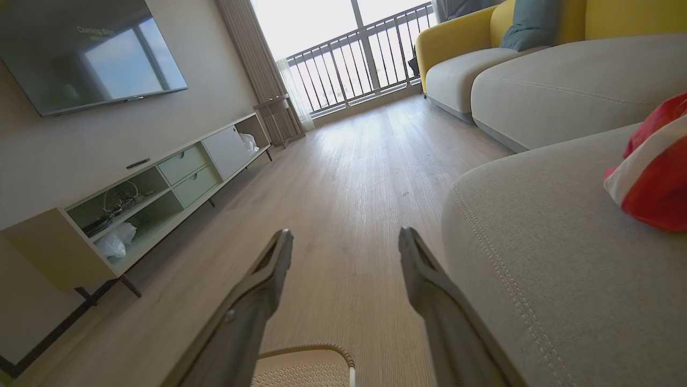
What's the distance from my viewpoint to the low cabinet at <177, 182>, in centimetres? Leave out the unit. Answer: 148.2
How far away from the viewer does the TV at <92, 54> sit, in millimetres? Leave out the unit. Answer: 1417
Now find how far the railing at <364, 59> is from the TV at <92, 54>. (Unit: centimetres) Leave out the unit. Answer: 257.5
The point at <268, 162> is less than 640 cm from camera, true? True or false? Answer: true
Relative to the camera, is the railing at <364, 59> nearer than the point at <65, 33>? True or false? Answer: false
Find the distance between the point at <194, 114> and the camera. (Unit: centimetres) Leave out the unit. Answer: 215.5
